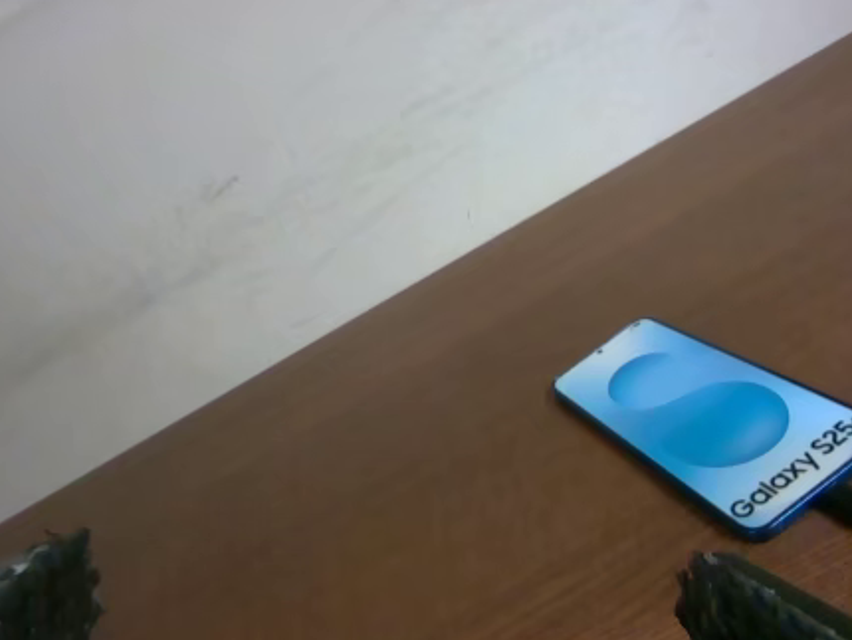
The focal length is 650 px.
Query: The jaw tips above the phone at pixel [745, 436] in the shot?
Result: No.
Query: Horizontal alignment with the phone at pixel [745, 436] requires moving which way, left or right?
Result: I'm going with right.
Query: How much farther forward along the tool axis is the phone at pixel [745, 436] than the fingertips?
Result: Approximately 7.0 in.
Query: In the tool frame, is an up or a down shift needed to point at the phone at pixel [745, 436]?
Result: Move down.
